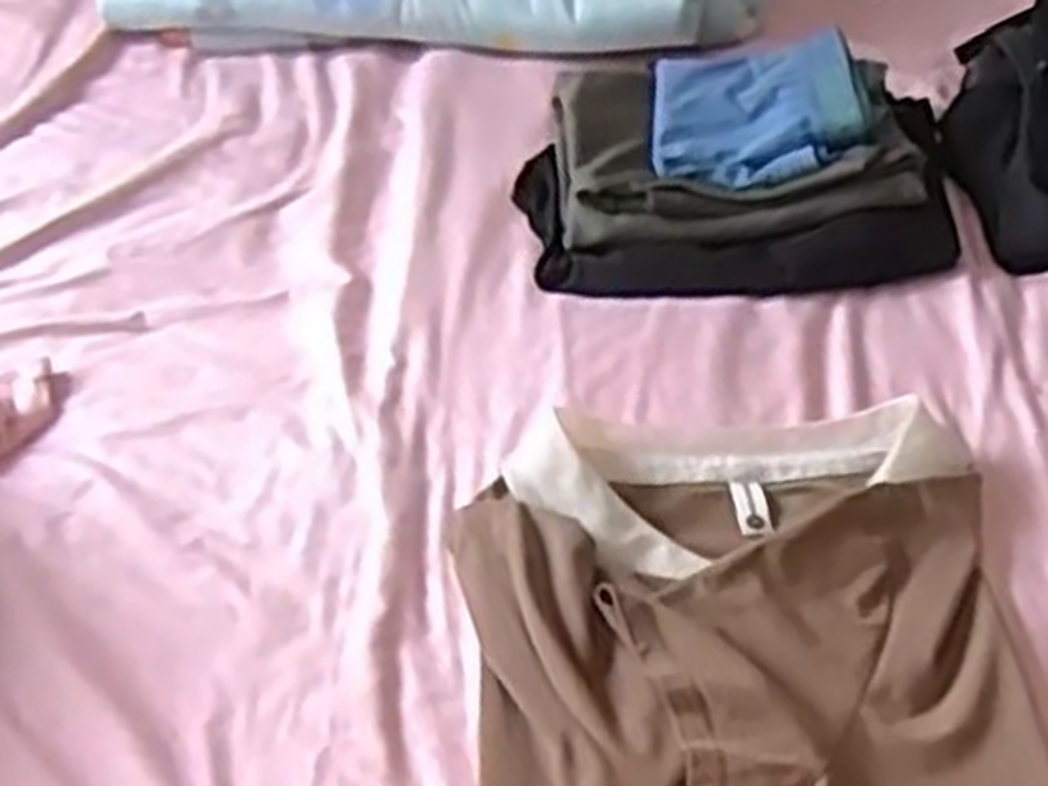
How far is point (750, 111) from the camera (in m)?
0.963
